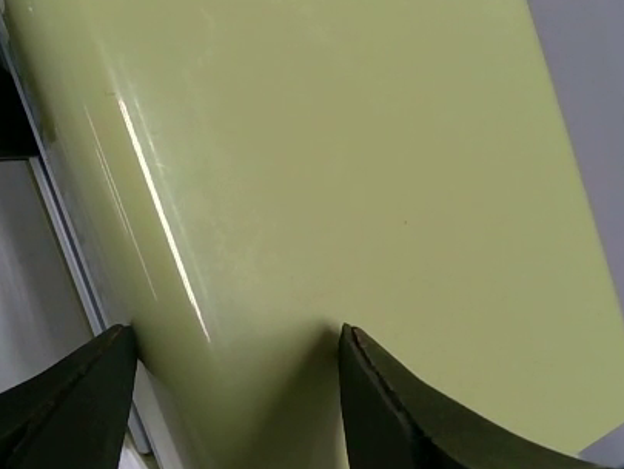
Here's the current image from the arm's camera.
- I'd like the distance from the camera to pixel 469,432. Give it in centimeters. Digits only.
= 8.5
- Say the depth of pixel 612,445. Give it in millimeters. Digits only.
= 431
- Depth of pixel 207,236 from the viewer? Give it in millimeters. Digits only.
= 139
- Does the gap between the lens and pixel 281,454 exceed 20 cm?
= Nope.
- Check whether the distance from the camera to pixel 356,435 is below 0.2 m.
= Yep.
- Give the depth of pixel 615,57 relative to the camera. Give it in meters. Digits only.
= 0.368
